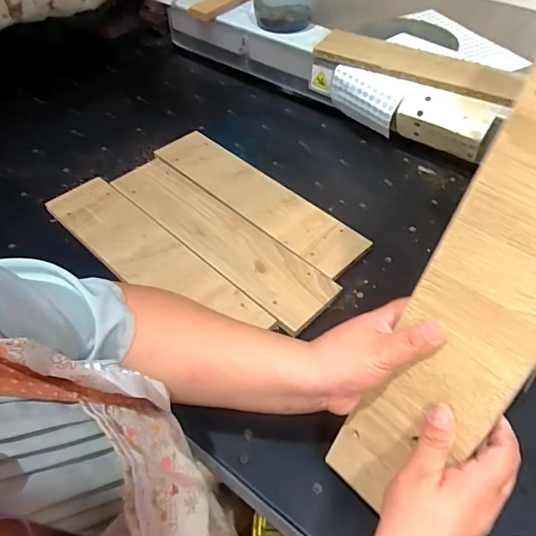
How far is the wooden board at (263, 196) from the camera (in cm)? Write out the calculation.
Edge pixels: (169, 143), (352, 264)
Real size ≈ 32.6 cm
Apparent size = √((352 - 169)² + (264 - 143)²) = 219 px
Focal length ≈ 450 px
Depth = focal length · real size / apparent size = 450 · 32.6 / 219 = 67.0 cm
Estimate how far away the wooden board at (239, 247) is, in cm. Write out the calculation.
Edge pixels: (139, 166), (319, 315)
Real size ≈ 31.9 cm
Apparent size = √((319 - 139)² + (315 - 166)²) = 234 px
Depth = focal length · real size / apparent size = 450 · 31.9 / 234 = 61.3 cm
